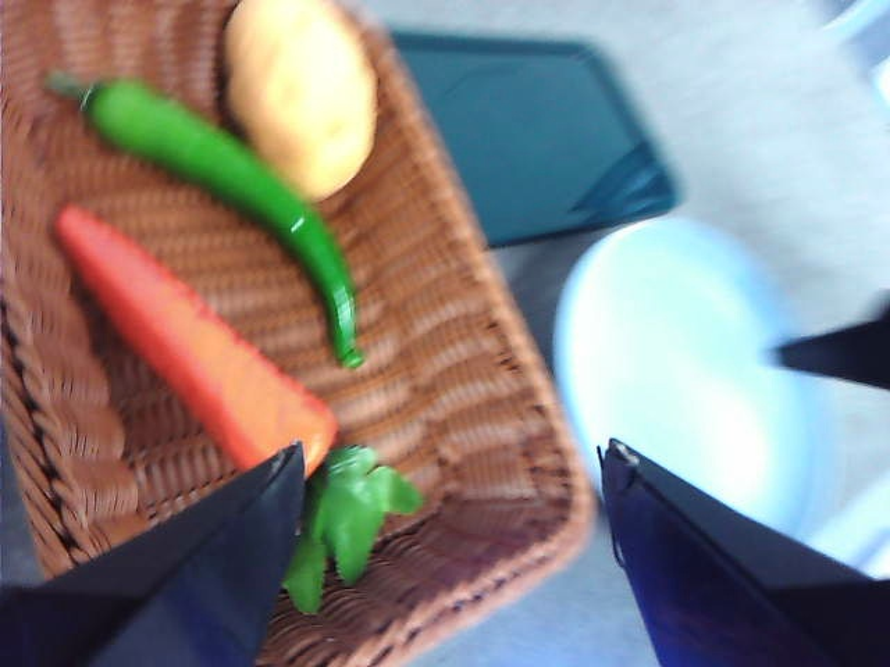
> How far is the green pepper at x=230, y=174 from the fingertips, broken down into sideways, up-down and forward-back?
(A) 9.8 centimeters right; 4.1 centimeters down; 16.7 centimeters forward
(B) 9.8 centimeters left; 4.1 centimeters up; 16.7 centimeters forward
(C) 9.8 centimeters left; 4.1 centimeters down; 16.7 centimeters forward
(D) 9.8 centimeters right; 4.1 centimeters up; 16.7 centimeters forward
B
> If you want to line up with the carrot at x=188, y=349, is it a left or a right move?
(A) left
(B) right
A
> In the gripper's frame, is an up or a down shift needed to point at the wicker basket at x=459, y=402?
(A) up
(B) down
B
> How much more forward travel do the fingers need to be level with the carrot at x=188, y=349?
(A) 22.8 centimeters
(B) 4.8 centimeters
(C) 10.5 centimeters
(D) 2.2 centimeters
C
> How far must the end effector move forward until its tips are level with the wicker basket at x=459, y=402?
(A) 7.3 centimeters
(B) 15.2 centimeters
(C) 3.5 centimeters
B
